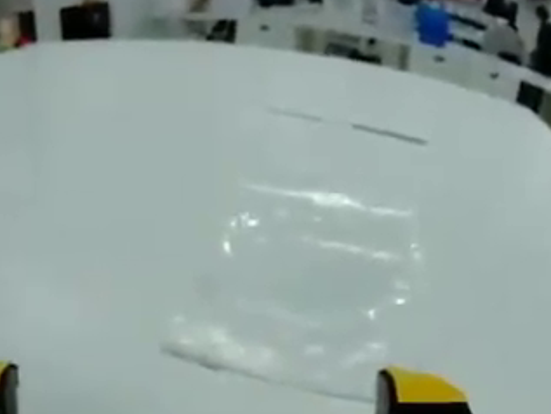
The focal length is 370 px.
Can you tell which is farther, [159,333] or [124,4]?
[124,4]

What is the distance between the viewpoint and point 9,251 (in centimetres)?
24.3

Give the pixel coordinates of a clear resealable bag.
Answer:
(305, 287)

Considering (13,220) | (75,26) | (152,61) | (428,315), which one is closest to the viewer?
(428,315)

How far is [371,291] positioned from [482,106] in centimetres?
82.3

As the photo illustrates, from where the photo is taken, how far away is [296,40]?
7.549 feet

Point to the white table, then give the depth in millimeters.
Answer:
(105, 183), 350 millimeters

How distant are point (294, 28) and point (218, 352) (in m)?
2.367

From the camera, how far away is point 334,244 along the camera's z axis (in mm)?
311

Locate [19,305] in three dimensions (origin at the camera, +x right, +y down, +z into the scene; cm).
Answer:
(-17.2, 7.2, 20.3)

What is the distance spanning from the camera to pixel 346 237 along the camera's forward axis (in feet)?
1.052

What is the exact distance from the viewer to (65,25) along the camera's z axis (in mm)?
2058

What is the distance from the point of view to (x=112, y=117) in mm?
507

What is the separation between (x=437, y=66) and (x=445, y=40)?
0.216 meters

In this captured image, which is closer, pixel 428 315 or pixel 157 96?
pixel 428 315

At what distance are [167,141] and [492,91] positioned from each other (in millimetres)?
2439

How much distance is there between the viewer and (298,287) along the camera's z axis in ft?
0.866

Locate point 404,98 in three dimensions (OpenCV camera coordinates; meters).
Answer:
(0.299, -0.236, 0.773)

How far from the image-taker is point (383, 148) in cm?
50.2
